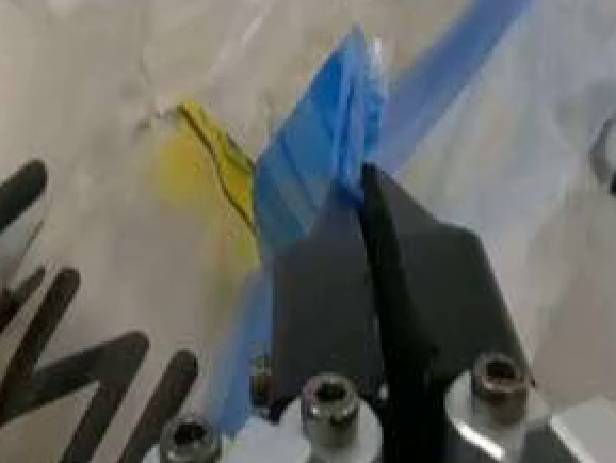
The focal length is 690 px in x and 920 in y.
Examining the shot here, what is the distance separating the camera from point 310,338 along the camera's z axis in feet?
0.324

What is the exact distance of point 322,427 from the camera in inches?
3.24

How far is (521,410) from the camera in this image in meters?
0.086

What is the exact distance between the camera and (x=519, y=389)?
8.5 cm

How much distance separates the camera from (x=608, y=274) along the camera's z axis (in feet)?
0.821

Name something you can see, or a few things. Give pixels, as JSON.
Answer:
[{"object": "bag", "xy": [43, 122]}]
